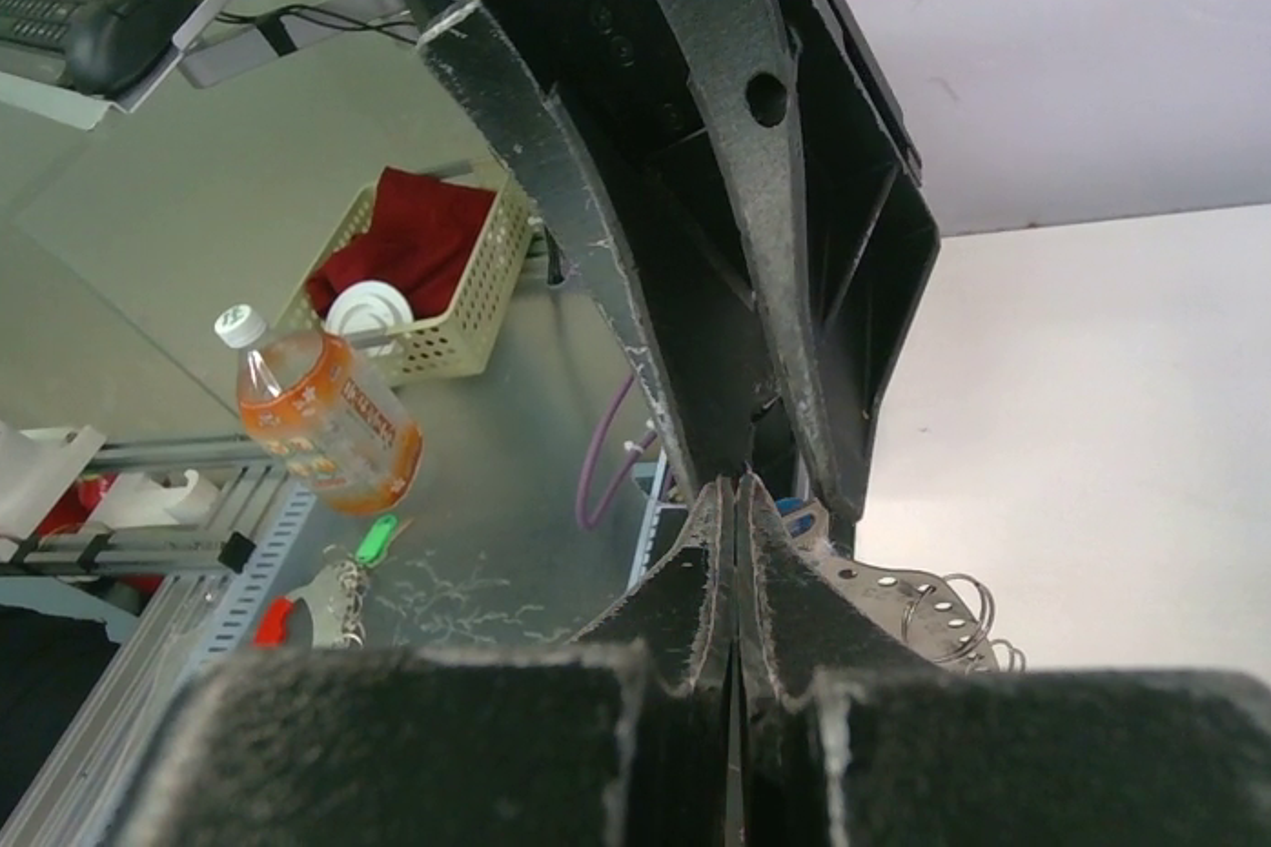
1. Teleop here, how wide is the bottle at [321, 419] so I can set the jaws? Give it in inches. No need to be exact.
4 inches.
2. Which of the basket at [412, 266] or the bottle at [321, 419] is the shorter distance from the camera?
The bottle.
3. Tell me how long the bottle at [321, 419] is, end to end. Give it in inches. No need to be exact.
8 inches.
